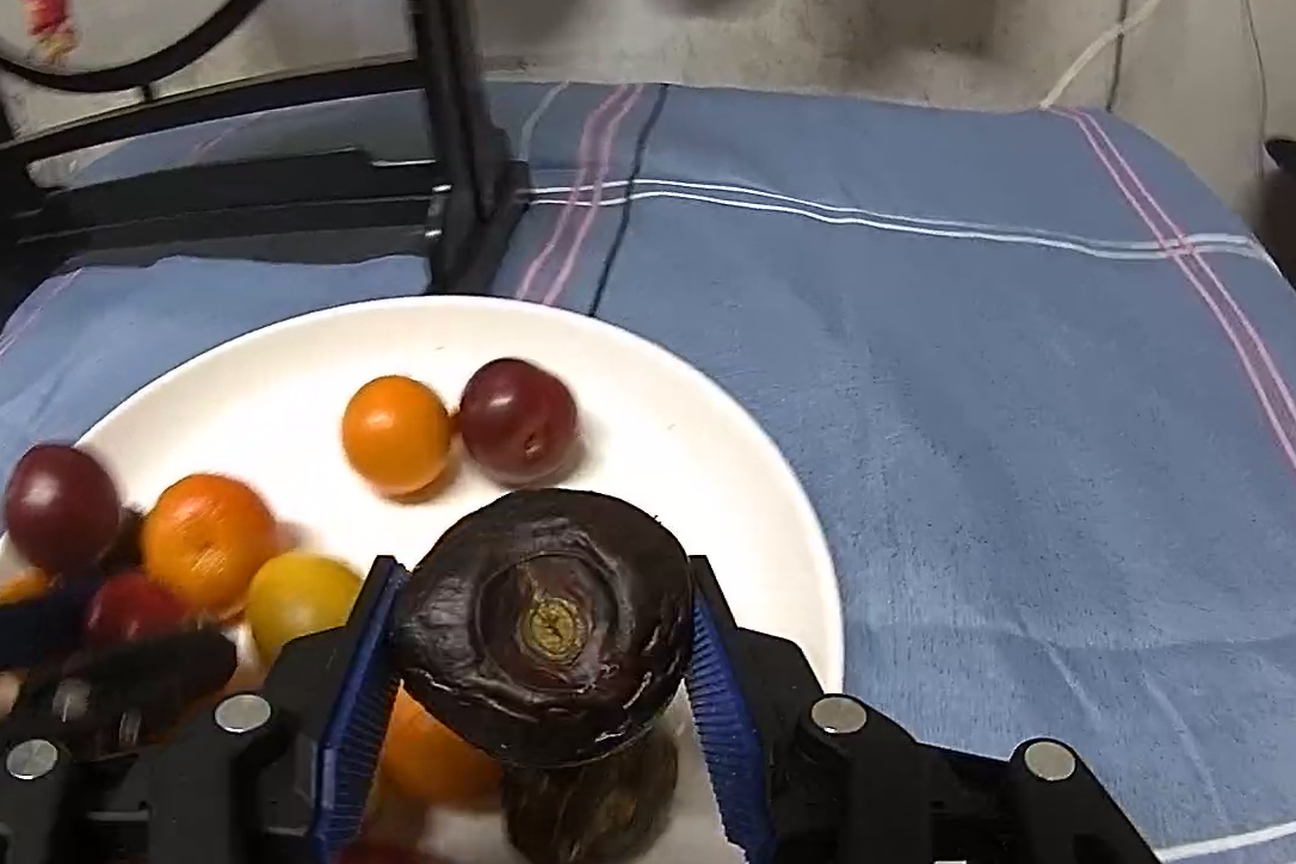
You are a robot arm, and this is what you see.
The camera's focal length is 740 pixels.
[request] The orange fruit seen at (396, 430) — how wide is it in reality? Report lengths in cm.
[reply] roughly 3.5 cm
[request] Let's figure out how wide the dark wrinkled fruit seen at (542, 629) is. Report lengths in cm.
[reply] roughly 4.1 cm
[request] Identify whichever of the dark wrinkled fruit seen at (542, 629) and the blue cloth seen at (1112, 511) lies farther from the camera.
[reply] the blue cloth
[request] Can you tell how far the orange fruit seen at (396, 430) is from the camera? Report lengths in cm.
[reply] roughly 22.0 cm
